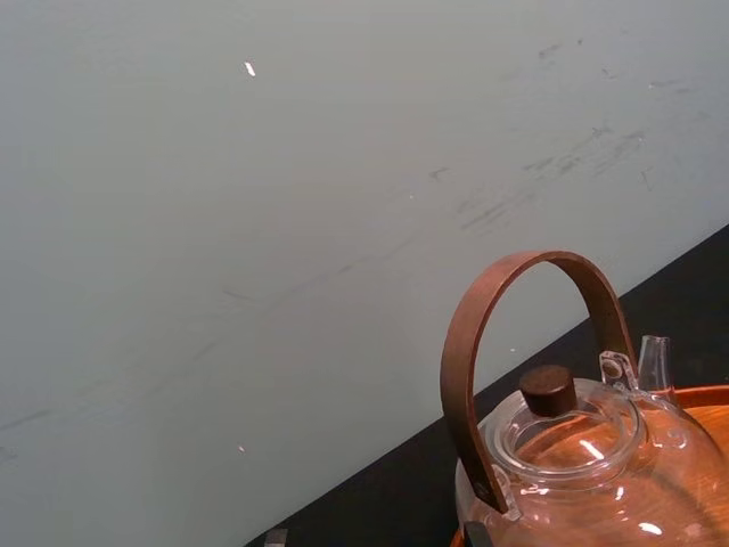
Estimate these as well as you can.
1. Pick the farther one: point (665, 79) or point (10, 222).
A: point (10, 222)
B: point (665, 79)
B
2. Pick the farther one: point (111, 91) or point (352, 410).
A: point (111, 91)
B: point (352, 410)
B
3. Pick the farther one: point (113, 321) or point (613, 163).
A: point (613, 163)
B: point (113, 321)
A
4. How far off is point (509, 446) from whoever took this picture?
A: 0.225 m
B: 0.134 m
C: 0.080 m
A
